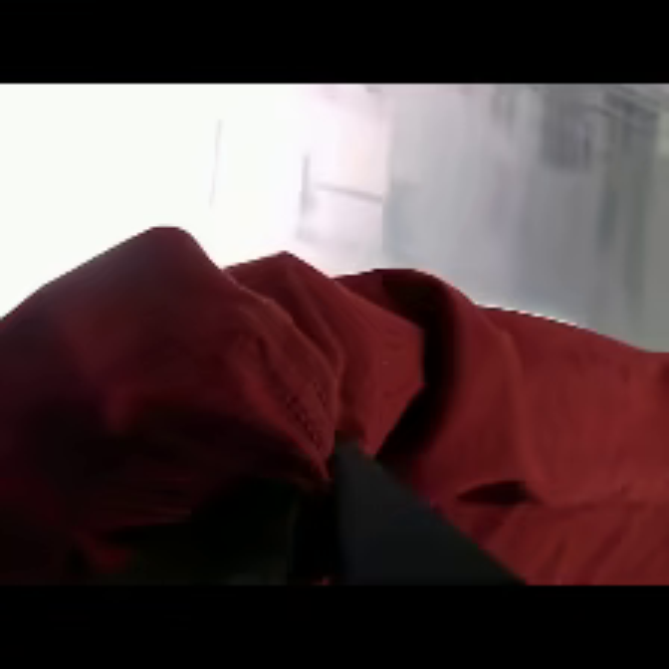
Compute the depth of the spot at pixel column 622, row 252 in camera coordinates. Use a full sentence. The distance from the camera to the spot at pixel column 622, row 252 is 38.8 centimetres.
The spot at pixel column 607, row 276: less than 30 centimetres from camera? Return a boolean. false
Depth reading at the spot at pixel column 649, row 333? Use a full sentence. As far as I can tell, the spot at pixel column 649, row 333 is 40.7 centimetres from the camera.
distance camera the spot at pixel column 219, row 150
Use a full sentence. Along the camera's viewing axis, the spot at pixel column 219, row 150 is 24.2 centimetres out.
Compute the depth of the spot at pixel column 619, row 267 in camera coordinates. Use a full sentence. In this image, the depth of the spot at pixel column 619, row 267 is roughly 38.7 centimetres.
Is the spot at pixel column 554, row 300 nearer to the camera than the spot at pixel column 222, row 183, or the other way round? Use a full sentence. Between the spot at pixel column 222, row 183 and the spot at pixel column 554, row 300, the one more in the foreground is the spot at pixel column 222, row 183.
